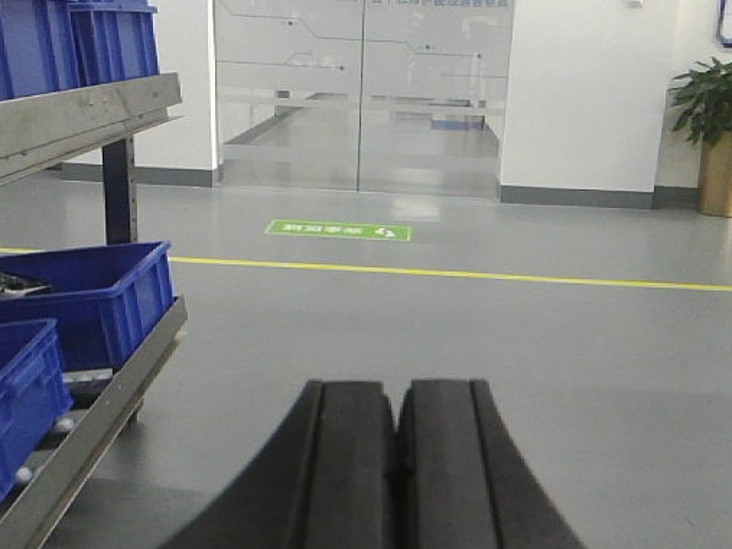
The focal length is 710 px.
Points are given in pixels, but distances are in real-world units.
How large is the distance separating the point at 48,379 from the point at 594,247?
2852 mm

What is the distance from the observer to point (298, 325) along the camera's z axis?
2.497 metres

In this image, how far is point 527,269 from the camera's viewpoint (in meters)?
3.154

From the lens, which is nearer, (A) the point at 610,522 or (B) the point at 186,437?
(A) the point at 610,522

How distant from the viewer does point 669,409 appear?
202.3 centimetres

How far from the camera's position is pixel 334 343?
236.2 centimetres

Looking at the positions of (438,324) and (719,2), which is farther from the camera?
(719,2)

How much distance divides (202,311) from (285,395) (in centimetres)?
68.7

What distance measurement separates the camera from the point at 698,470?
174.7 cm

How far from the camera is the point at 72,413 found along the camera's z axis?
4.300 ft

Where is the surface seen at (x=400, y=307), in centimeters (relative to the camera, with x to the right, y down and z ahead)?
(13.3, 12.2, 269.0)

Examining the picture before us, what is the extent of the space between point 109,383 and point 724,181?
3.916 m

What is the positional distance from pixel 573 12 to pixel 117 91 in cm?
343.2

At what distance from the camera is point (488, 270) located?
3.114m

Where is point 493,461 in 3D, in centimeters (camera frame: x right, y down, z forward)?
(1.7, 2.5, 9.8)

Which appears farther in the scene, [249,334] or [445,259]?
[445,259]

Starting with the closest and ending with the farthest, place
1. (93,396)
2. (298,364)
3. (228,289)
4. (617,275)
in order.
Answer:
(93,396), (298,364), (228,289), (617,275)

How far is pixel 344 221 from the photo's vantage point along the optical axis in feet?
12.480

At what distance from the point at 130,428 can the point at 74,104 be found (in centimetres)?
101.4

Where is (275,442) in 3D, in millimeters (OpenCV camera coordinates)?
(-13, 24, 103)

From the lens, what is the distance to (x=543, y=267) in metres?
3.184

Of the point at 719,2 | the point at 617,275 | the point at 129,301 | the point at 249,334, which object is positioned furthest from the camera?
the point at 719,2

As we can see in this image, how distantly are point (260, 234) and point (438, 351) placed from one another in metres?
1.503
